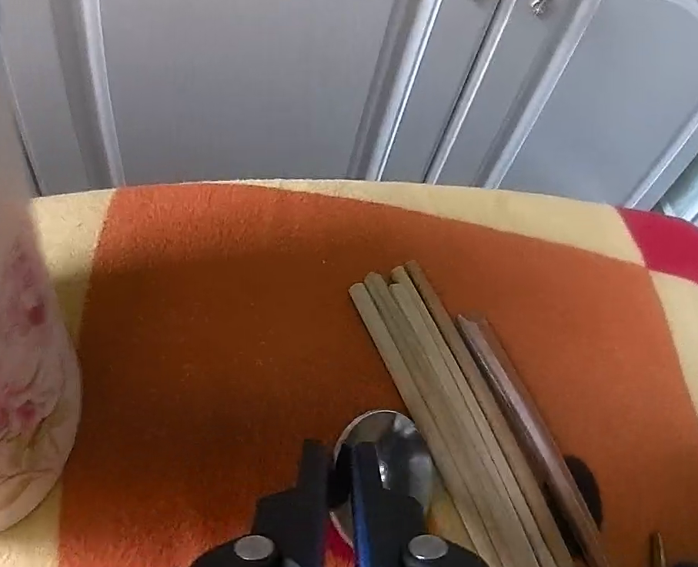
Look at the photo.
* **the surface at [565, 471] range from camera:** 14.0 centimetres
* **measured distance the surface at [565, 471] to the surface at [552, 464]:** 0.6 centimetres
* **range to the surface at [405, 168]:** 53.7 centimetres
